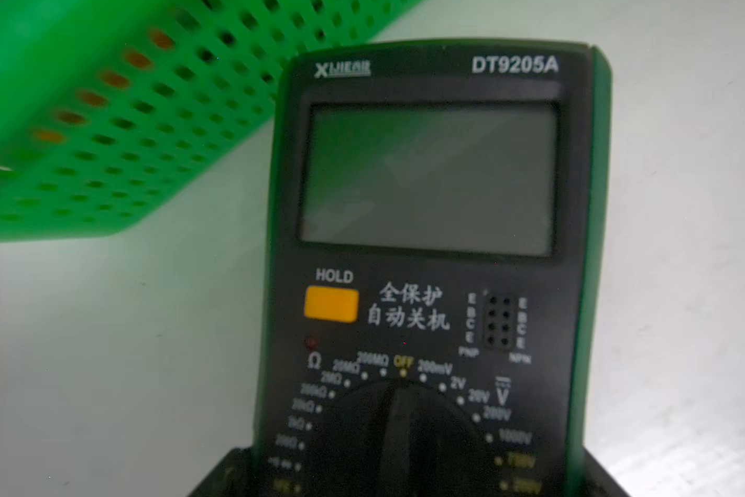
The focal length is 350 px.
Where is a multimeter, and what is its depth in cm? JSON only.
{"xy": [443, 143], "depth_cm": 8.8}
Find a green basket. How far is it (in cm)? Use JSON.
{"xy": [76, 137], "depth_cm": 9.5}
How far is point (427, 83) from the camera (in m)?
0.089
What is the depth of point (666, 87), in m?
0.128
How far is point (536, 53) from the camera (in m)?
0.084
